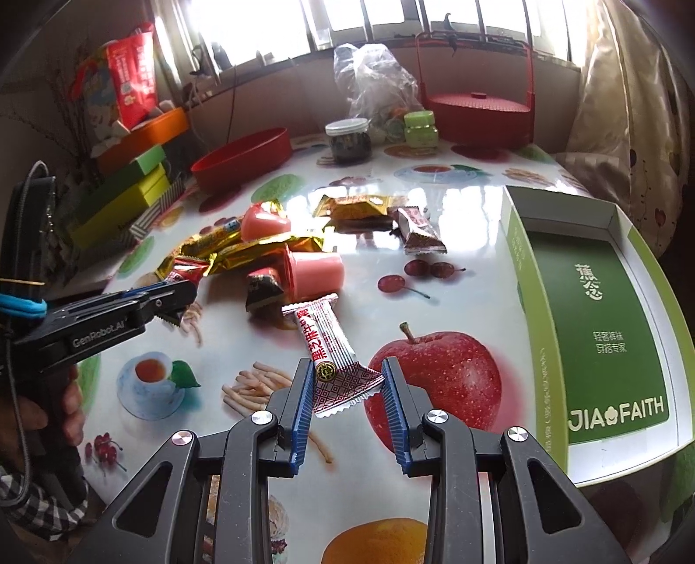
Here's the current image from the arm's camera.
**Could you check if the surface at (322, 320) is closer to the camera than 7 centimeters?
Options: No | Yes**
No

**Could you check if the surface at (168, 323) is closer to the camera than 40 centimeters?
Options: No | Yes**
Yes

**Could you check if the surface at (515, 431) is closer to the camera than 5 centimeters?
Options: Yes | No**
No

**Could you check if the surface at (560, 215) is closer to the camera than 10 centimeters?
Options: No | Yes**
No

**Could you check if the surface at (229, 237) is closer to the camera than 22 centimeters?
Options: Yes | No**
No

